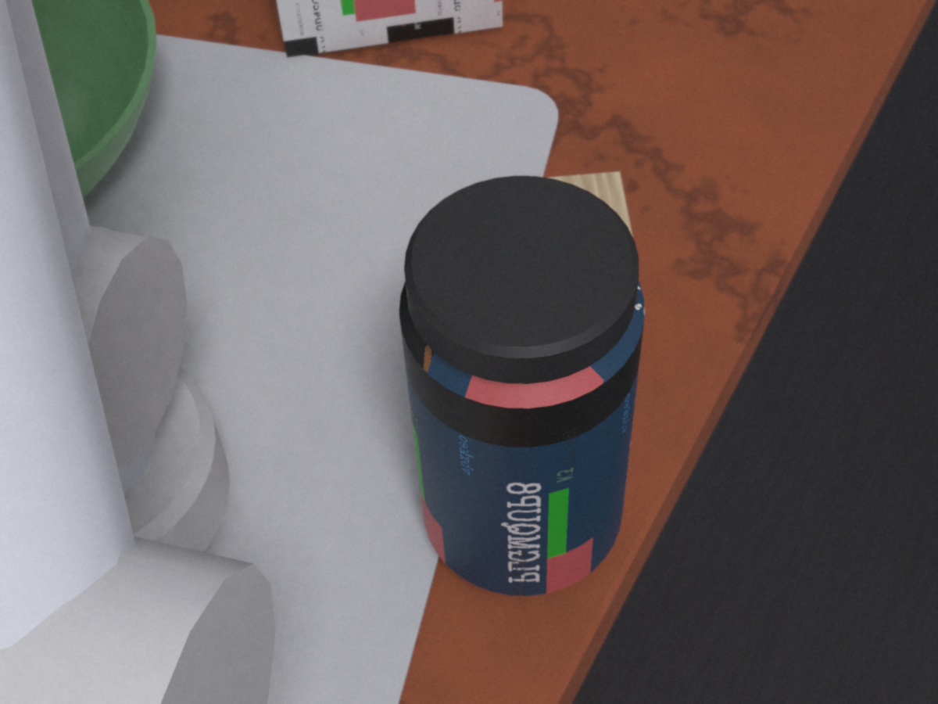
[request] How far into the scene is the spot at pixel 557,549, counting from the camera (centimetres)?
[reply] 42.4
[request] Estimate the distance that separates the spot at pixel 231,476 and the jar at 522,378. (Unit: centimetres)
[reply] 16.2
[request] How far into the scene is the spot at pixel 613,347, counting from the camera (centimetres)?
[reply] 36.5
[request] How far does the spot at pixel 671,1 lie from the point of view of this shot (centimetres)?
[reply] 61.5
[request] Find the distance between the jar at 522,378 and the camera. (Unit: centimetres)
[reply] 35.4
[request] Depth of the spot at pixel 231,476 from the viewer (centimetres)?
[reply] 48.2
